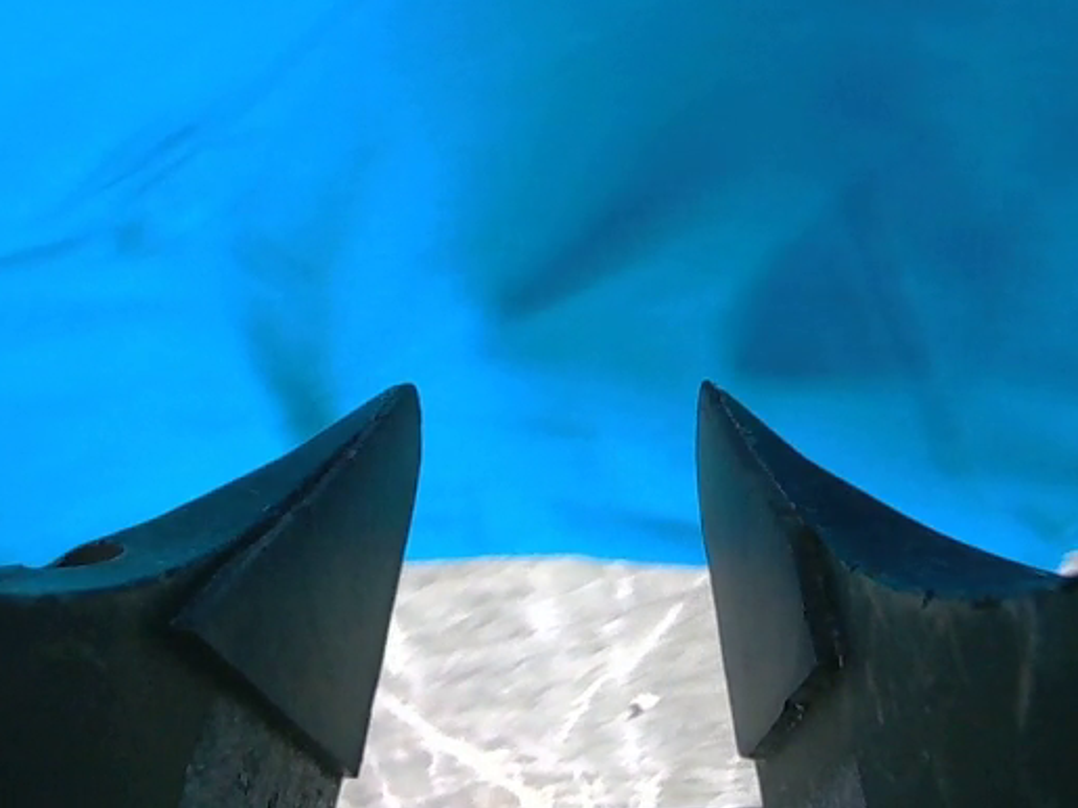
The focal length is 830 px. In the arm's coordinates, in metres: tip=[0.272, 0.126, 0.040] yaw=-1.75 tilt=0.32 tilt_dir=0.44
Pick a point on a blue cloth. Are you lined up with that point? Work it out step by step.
Blue cloth: at (564, 116)
Spot straight below the gripper: (583, 323)
Offset right in the image ≈ -0.003 m
Offset up in the image ≈ 0.045 m
Image right, in the arm's axes = (cos(yaw), sin(yaw)) = (cos(-1.75), sin(-1.75)) = (-0.178, -0.984)
Image up, in the arm's axes = (-sin(yaw), cos(yaw)) = (0.984, -0.178)
Move = offset right · image right + offset up · image up = -0.003 · (-0.178, -0.984) + 0.045 · (0.984, -0.178) = (0.045, -0.005) m
New position = tip + move = (0.272, 0.126) + (0.045, -0.005) = (0.317, 0.121) m
Distance to move = √(0.045² + (-0.005)²) = 0.045 m
Lined up (within 0.02 m)? 0.045 ≥ 0.02, so no
